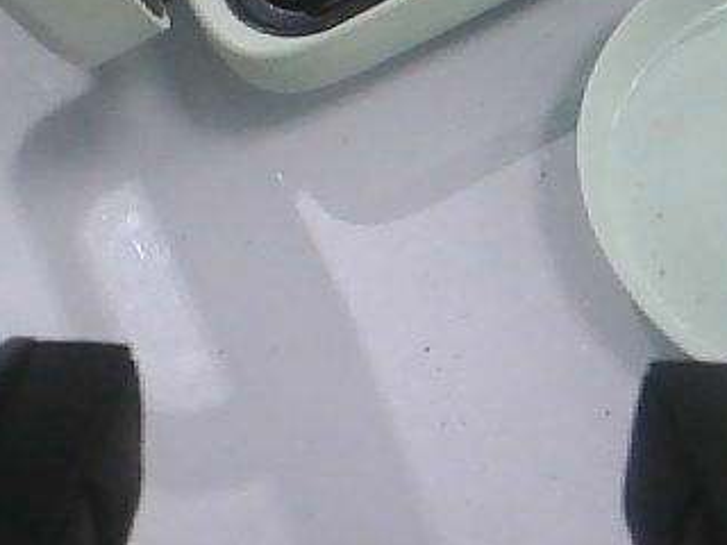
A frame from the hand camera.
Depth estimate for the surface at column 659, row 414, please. The surface at column 659, row 414 sits about 10.4 cm away.
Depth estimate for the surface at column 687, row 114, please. The surface at column 687, row 114 sits about 37.5 cm away.
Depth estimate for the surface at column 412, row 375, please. The surface at column 412, row 375 sits about 36.2 cm away.
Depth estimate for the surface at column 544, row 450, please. The surface at column 544, row 450 sits about 34.5 cm away.
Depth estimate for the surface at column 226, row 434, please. The surface at column 226, row 434 sits about 36.6 cm away.
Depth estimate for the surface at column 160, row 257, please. The surface at column 160, row 257 sits about 39.5 cm away.
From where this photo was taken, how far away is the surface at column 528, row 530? 33.7 cm, roughly.
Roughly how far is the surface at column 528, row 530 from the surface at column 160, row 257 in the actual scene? It's about 15.6 cm.
